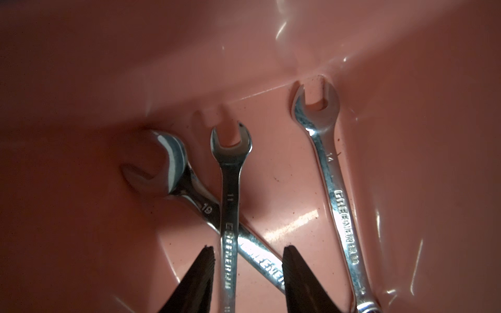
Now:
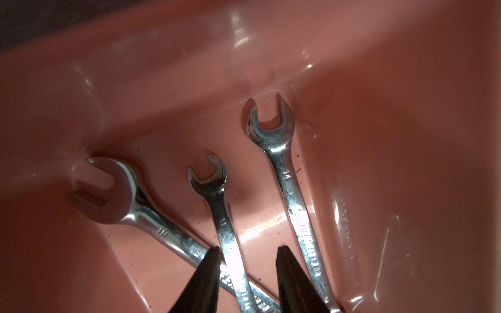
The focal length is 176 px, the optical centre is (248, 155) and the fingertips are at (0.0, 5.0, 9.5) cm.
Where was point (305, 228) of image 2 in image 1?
[344, 213]
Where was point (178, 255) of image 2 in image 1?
[216, 234]
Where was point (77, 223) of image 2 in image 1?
[126, 196]
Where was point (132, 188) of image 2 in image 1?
[179, 163]
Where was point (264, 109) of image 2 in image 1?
[309, 92]
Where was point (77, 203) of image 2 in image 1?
[127, 175]
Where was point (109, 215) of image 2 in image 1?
[156, 189]
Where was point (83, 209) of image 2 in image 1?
[132, 181]
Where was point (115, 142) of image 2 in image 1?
[166, 117]
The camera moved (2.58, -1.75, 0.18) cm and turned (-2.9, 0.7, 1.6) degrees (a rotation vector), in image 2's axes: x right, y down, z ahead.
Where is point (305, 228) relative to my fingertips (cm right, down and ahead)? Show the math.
Match in image 1: (344, 213)
Lens distortion: small
With the camera's turn undone = (344, 213) rotated by (2.9, -0.7, -1.6) degrees = (341, 200)
Disparity in x = 341 - 305 = 36 px
Pixels from centre = 341 - 248 = 93 px
Depth = (focal length × move right - pixels from centre × move ahead) / disparity = (176 × 2.58 - 93 × 0.18) / 36 = (454.08 - 16.74) / 36 = 437.34 / 36 = 12.1 cm
Right of the camera ≈ 3.9 cm
Down from the camera ≈ 4.7 cm
Offset = (right, down, depth) - fingertips = (3.9, 4.7, 12.1) - (0.0, 5.0, 9.5) = (3.9, -0.3, 2.6) cm
Between the fingers? no
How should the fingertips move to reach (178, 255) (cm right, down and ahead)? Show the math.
Match in image 1: (216, 234)
Lens distortion: small
With the camera's turn undone = (216, 234) rotated by (2.9, -0.7, -1.6) degrees = (217, 225)
Disparity in x = 217 - 178 = 39 px
Pixels from centre = 217 - 248 = -31 px
Depth = (focal length × move right - pixels from centre × move ahead) / disparity = (176 × 2.58 - (-31) × 0.18) / 39 = (454.08 - (-5.58)) / 39 = 459.66 / 39 = 11.8 cm
Right of the camera ≈ -4.7 cm
Down from the camera ≈ 6.3 cm
Offset = (right, down, depth) - fingertips = (-4.7, 6.3, 11.8) - (0.0, 5.0, 9.5) = (-4.7, 1.3, 2.3) cm
Between the fingers? no
